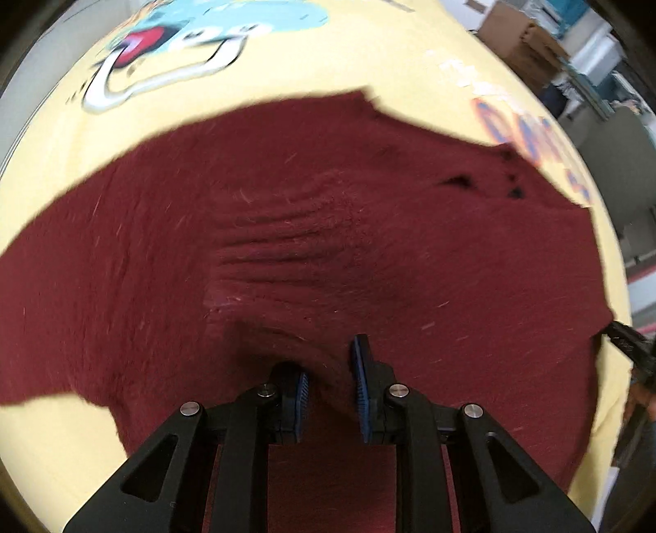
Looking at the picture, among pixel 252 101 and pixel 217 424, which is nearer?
pixel 217 424

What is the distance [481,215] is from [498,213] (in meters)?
0.02

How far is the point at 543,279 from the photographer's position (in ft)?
0.48

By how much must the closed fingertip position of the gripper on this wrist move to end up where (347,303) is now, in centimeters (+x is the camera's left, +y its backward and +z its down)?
(-0.9, -0.6, -2.1)

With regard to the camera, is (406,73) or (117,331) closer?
(117,331)

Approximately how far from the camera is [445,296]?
14.4 centimetres

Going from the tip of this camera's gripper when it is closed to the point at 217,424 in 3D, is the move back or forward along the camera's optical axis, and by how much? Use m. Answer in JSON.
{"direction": "back", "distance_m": 0.066}

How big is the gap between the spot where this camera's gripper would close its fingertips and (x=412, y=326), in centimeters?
4.8

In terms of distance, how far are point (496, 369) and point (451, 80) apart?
402 millimetres

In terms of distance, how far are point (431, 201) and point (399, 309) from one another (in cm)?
8.1

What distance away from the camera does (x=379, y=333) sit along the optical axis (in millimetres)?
135

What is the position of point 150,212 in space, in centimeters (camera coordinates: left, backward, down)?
(11.7, -13.1, -4.2)

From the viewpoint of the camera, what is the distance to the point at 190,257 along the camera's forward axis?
0.13 meters

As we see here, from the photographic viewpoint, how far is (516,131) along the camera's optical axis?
0.27 m

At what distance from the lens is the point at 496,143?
229 millimetres

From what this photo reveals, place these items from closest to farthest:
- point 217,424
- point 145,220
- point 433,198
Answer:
point 217,424 < point 145,220 < point 433,198

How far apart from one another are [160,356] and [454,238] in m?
0.20

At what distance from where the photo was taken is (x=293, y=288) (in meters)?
0.13

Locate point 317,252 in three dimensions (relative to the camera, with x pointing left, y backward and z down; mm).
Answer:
(7, -138, -13)

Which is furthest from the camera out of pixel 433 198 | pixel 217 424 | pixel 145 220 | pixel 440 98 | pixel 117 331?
pixel 440 98

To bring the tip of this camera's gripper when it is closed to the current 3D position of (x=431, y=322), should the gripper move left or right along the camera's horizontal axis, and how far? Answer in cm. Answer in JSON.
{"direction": "right", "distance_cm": 5.9}

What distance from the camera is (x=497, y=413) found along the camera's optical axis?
0.12 metres

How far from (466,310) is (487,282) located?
2.8cm

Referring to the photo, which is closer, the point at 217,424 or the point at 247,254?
the point at 217,424

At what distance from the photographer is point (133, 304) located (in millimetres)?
114

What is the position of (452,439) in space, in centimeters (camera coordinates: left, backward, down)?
(-4.0, -6.3, 5.3)
